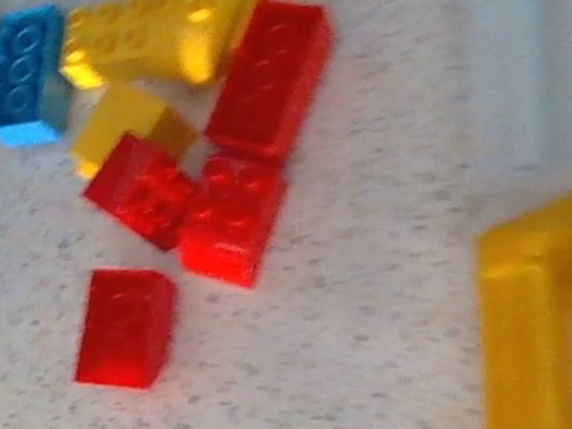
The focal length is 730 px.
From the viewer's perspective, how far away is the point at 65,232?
33.1 cm

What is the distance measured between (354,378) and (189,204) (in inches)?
3.69

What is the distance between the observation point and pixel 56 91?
0.343 metres

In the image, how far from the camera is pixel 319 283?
0.944 ft

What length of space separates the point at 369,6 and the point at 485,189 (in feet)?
0.382

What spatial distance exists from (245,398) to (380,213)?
8.9 cm

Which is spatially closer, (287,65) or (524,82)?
(524,82)

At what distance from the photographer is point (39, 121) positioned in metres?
0.327

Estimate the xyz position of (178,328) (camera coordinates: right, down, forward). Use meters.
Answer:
(-0.045, 0.047, 0.298)

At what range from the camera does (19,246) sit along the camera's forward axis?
0.336 meters

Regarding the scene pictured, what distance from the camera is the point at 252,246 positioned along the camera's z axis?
0.929 feet

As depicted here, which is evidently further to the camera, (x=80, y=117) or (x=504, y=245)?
(x=80, y=117)

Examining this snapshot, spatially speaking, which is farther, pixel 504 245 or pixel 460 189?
pixel 460 189

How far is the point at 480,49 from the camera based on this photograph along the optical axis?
0.264m

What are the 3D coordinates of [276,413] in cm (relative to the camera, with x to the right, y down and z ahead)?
(-0.4, 7.6, 27.5)

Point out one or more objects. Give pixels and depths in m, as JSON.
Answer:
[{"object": "loose legos", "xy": [136, 124], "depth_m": 0.299}]

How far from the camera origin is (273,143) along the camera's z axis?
286 millimetres

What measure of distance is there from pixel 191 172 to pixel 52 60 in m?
0.092
